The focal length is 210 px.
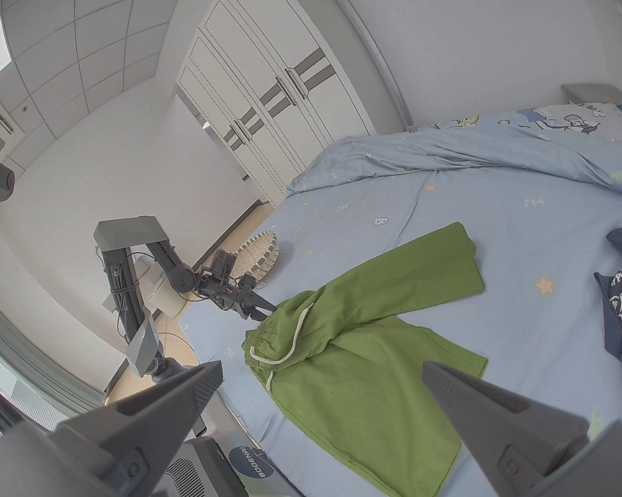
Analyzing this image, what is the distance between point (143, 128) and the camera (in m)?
2.464

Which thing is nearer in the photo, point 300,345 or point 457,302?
point 457,302

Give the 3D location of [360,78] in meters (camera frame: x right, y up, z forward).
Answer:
(0.299, 1.070, 1.119)

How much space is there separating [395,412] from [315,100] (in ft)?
5.240

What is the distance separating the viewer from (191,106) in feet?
9.495

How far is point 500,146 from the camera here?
44.3 cm

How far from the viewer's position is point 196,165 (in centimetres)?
311.8

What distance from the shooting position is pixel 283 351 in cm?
37.4

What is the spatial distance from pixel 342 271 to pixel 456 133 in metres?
0.593

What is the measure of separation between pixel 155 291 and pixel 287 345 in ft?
8.253

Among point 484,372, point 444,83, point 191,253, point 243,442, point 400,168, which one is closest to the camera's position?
point 484,372

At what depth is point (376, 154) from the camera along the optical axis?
33.46 inches

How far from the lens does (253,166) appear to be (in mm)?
2149

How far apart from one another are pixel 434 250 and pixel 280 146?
1717 millimetres

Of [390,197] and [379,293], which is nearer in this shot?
[379,293]

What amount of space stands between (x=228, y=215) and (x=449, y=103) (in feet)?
11.233

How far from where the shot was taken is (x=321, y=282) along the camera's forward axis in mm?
556

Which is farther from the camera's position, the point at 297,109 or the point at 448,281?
the point at 297,109

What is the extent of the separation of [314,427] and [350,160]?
3.361 ft

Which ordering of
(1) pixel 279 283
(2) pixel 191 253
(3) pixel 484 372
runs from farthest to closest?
(2) pixel 191 253
(1) pixel 279 283
(3) pixel 484 372

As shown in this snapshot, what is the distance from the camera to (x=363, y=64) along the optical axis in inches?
44.96

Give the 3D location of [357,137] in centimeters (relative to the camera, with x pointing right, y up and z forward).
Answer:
(28.4, 68.7, 122.8)

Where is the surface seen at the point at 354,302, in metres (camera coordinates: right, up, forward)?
(0.082, -0.101, 0.389)
